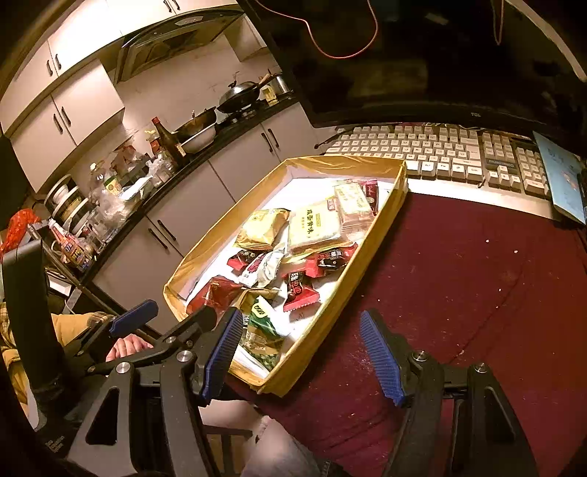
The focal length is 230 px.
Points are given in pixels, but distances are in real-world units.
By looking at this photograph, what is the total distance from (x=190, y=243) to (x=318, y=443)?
3.298ft

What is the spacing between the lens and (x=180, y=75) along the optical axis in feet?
3.38

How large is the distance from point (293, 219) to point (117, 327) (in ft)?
0.79

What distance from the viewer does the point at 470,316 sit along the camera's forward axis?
5.87 inches

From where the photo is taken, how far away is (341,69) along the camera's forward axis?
1.015 feet

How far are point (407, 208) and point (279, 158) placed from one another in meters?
1.12

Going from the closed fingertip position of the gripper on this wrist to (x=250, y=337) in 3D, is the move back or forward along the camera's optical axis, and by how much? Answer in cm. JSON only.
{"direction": "forward", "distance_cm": 5.2}

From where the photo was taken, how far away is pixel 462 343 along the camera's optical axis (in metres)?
0.14

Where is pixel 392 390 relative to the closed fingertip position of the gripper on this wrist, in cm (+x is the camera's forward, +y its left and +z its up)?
(-6.2, -3.3, -1.4)

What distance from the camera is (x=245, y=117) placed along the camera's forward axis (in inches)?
43.25

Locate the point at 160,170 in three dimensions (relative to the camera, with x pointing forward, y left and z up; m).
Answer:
(0.834, 0.630, 0.372)

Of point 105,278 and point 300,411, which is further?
point 105,278

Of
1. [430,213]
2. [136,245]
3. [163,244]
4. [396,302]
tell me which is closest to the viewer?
[396,302]

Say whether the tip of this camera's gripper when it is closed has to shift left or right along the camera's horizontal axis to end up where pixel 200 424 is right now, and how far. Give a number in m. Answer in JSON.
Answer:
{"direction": "left", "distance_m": 0.030}

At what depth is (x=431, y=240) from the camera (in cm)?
21.8

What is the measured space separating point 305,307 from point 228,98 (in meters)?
1.45

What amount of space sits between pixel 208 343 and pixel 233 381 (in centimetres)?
14.4

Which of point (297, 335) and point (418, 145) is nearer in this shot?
point (297, 335)

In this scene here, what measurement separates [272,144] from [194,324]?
1.23 meters

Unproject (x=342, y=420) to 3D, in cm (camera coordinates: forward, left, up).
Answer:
(13.8, -3.3, -13.0)

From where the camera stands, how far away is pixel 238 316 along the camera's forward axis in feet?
0.37

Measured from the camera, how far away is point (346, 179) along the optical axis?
348mm

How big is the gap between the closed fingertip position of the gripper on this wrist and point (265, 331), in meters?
0.07

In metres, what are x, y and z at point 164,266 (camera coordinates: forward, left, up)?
(0.890, 0.608, -0.063)

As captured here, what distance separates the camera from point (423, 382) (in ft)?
0.20

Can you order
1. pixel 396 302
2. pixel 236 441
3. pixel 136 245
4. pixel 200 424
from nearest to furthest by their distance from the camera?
pixel 200 424, pixel 396 302, pixel 236 441, pixel 136 245

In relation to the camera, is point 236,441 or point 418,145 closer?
point 418,145
